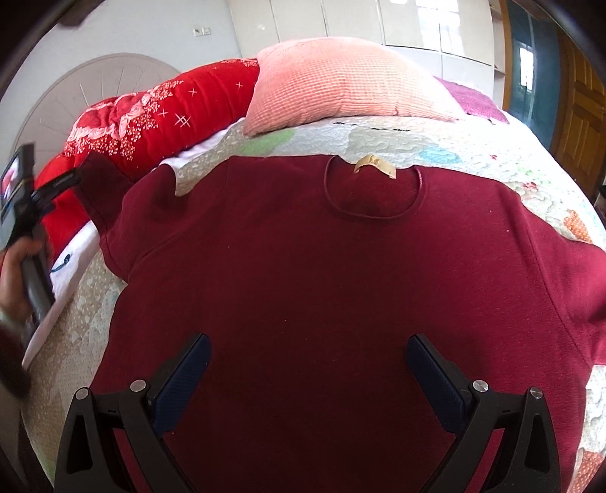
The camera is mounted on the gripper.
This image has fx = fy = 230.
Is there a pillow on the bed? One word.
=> Yes
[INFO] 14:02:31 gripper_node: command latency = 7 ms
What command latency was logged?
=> 7 ms
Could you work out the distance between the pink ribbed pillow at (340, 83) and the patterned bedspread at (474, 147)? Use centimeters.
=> 23.3 cm
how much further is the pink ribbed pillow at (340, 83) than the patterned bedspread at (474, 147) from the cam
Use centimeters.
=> 4.5 cm
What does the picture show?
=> A maroon long-sleeved top is laid flat on a patterned bedspread with red and pink pillows behind it, while a hand holds a dark device at the left and two gripper jaws reach in from below.
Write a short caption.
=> A dark red top lies spread out on a bed in front of a gripper.
